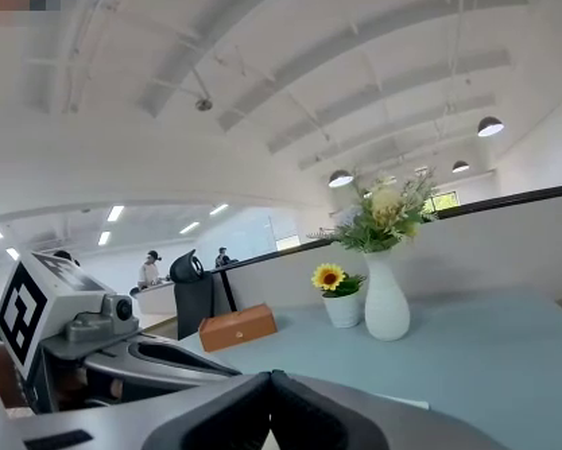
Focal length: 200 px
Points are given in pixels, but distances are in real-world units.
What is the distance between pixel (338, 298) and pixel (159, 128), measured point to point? Roughly 359.6cm.
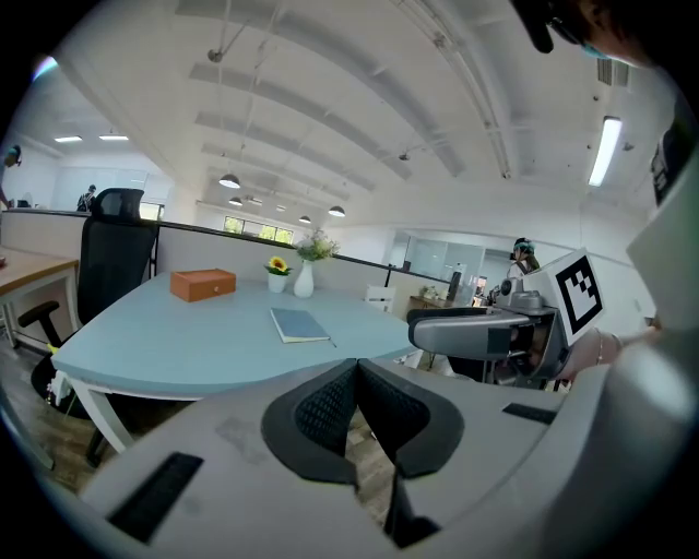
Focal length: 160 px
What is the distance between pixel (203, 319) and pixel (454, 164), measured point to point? Roughly 461.5cm.
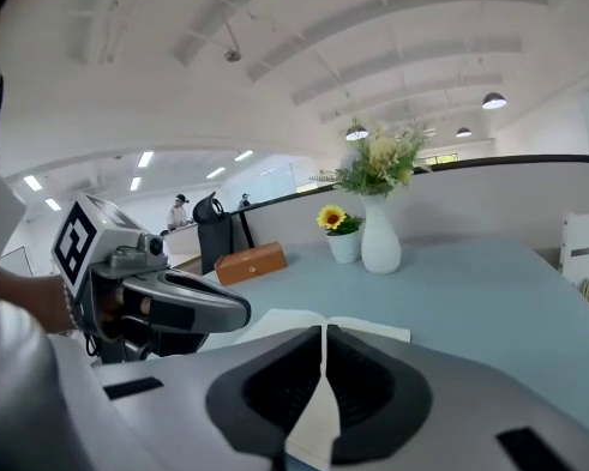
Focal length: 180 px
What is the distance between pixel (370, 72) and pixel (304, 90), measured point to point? Roughly 157.7cm.
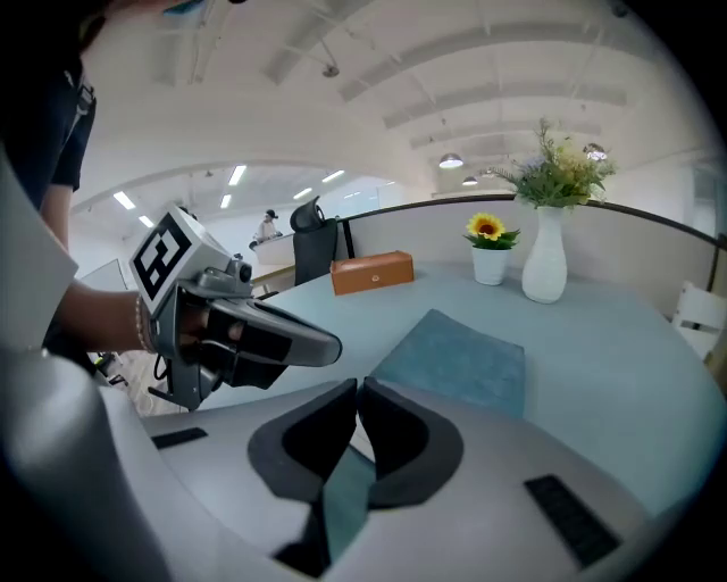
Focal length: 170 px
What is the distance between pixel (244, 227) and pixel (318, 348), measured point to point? Roughly 566.9cm.
